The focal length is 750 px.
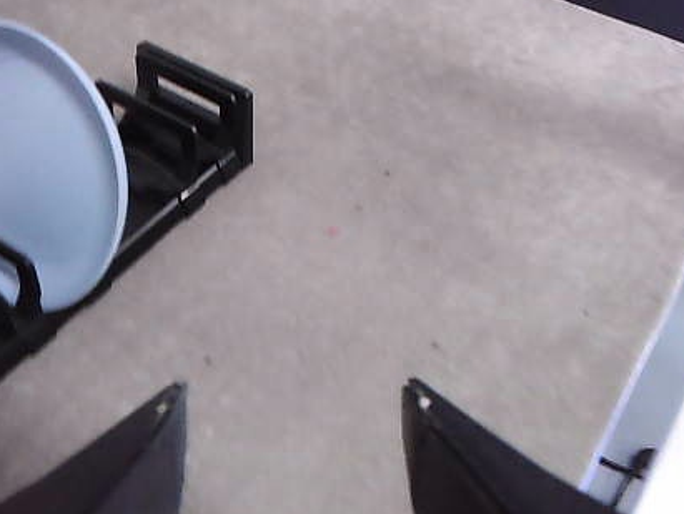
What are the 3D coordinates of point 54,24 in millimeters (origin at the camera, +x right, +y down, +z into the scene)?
(-306, -249, 790)

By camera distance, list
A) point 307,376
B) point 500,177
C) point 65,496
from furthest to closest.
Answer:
point 500,177
point 307,376
point 65,496

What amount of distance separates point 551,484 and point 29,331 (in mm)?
482

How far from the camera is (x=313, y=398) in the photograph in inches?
20.46

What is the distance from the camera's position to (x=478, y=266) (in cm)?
61.4

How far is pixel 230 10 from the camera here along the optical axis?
835 millimetres

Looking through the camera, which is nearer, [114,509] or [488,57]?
[114,509]

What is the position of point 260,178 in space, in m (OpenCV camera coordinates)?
(-0.072, -0.069, 0.660)

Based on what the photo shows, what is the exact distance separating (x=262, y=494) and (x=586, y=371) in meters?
0.249

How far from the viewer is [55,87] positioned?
0.492 meters

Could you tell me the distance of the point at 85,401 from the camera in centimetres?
50.4

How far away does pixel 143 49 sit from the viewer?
646mm

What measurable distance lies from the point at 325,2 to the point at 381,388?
0.506 meters

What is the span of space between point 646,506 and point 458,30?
1.756ft

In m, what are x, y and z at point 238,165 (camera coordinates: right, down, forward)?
(-0.090, -0.080, 0.657)

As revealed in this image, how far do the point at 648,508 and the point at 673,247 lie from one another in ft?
0.777

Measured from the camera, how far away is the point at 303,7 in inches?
33.49

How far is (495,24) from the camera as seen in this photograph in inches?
33.52

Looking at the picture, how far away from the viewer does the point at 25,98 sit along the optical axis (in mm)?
504

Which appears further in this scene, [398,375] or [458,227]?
[458,227]

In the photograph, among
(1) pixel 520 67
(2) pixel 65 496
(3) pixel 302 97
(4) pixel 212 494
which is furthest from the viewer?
(1) pixel 520 67

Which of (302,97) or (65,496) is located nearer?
(65,496)

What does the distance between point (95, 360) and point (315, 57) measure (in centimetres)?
41.1
